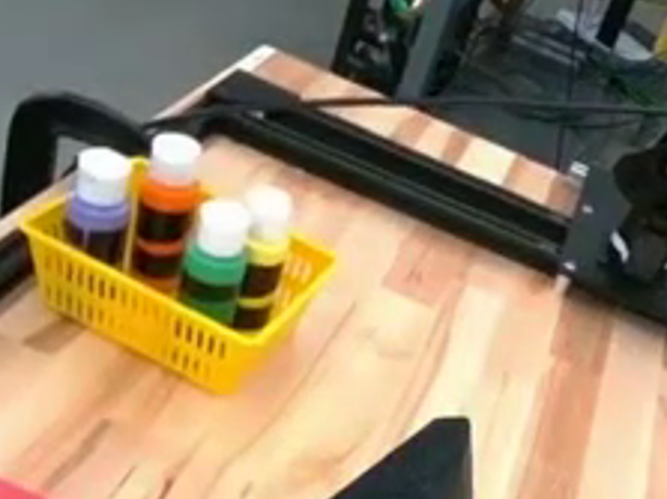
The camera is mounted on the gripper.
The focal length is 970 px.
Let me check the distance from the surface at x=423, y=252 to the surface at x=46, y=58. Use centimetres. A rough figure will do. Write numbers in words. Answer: two hundred ten centimetres
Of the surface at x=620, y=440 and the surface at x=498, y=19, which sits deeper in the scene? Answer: the surface at x=498, y=19
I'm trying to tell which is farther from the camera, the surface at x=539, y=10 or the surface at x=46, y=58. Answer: the surface at x=539, y=10
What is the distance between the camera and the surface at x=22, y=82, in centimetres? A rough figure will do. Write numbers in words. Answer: two hundred fifty-four centimetres
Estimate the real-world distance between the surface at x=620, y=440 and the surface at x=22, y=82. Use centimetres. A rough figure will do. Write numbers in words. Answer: two hundred eighteen centimetres
